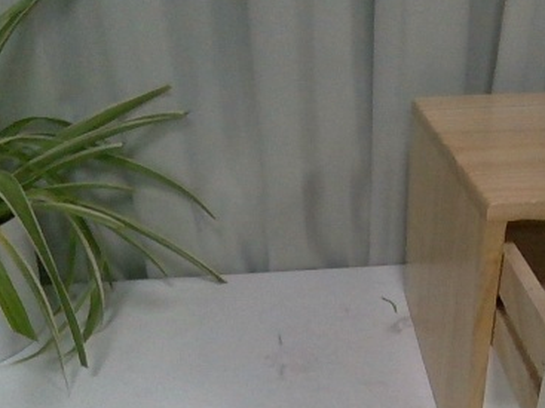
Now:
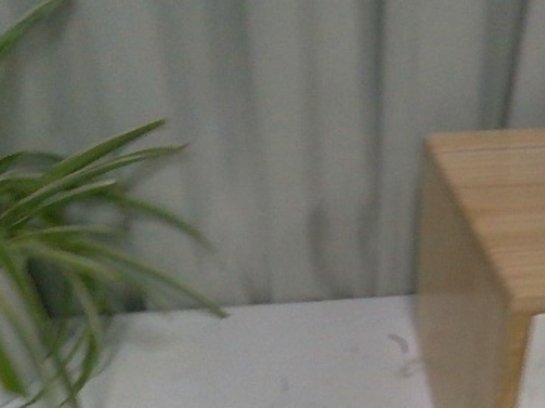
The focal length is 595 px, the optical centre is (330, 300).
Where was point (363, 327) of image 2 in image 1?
[355, 291]
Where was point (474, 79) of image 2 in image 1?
[459, 50]
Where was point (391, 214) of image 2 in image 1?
[382, 182]
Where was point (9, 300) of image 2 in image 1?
[20, 251]
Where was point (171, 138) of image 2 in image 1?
[174, 105]
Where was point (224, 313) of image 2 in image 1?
[223, 280]
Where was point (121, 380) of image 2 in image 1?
[123, 336]
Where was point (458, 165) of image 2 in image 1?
[443, 119]
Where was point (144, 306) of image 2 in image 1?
[145, 274]
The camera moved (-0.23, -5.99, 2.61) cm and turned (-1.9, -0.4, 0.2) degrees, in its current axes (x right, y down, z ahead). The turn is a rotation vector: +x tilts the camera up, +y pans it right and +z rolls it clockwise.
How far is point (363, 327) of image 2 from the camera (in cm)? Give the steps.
Match in image 1: (355, 291)
Lens distortion: small
Without the rotation = (355, 291) rotated by (1.9, 0.4, -0.2) degrees = (359, 271)
Disparity in y = 271 - 327 = -56 px
Pixels from centre = 271 - 300 = -29 px
Depth = (focal length · move down - pixels from centre · move ahead) / disparity = (595 · (-5.99) - (-29) · 2.61) / (-56) = (-3564.05 - (-75.69)) / (-56) = -3488.36 / (-56) = 62.3 cm
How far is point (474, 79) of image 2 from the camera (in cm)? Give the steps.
Match in image 1: (459, 50)
Lens distortion: small
Without the rotation = (459, 50) rotated by (1.9, 0.4, -0.2) degrees = (464, 26)
Disparity in y = 26 - 79 = -53 px
Pixels from centre = 26 - 300 = -274 px
Depth = (focal length · move down - pixels from centre · move ahead) / disparity = (595 · (-5.99) - (-274) · 2.61) / (-53) = (-3564.05 - (-715.14)) / (-53) = -2848.91 / (-53) = 53.8 cm
